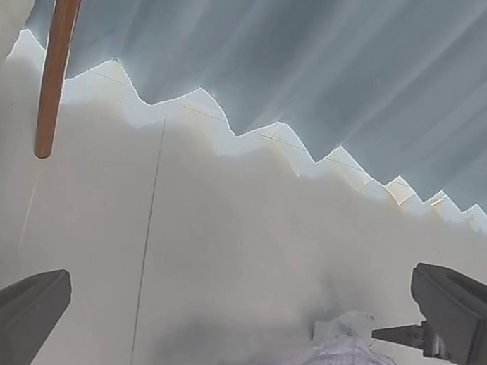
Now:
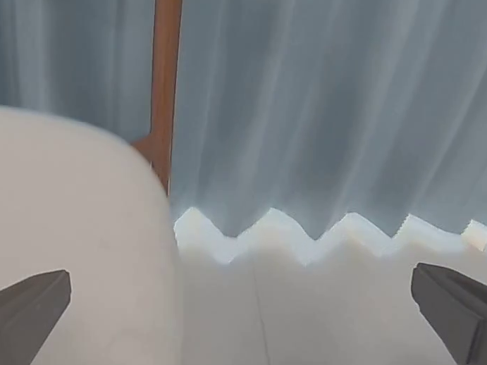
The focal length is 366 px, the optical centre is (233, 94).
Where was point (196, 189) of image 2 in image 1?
[125, 38]
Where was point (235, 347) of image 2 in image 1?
[114, 220]
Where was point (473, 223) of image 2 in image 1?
[401, 178]
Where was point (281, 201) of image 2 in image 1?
[213, 80]
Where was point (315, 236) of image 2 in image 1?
[238, 131]
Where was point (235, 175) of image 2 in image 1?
[170, 29]
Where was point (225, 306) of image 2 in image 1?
[117, 173]
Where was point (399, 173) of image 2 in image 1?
[349, 94]
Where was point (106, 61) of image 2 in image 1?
out of view
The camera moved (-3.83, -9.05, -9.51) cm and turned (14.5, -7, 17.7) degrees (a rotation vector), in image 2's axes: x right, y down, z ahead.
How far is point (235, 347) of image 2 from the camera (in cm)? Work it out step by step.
In image 1: (114, 220)
Lens distortion: too large to triangulate
Depth by eye ≈ 57.6 cm
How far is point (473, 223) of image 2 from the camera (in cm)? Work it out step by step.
In image 1: (401, 178)
Lens distortion: too large to triangulate
Depth by eye ≈ 94.5 cm
